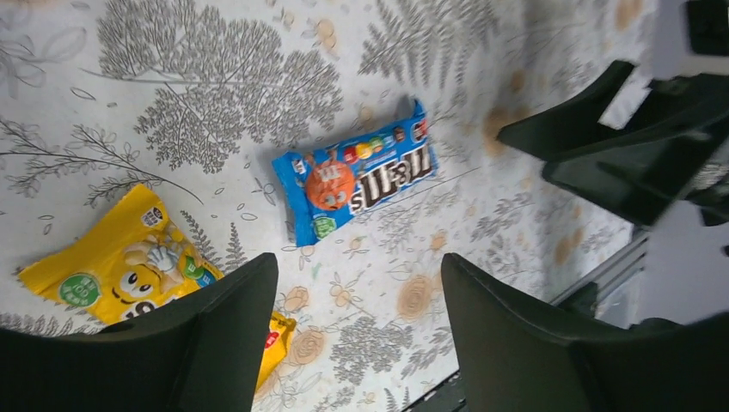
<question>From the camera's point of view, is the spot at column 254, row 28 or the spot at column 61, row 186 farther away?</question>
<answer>The spot at column 254, row 28, it's more distant.</answer>
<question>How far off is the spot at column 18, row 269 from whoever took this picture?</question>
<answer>Depth: 16.3 centimetres.</answer>
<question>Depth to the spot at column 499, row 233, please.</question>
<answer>About 38.2 centimetres.</answer>
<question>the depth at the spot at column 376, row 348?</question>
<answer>Somewhere near 30.6 centimetres.</answer>
